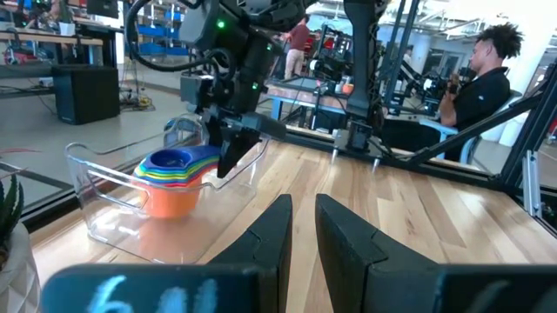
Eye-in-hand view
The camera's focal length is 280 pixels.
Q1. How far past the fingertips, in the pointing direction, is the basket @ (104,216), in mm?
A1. 223 mm

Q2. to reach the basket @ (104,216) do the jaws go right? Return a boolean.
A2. false

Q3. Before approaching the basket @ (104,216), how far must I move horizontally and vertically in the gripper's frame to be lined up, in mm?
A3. left 244 mm; down 143 mm

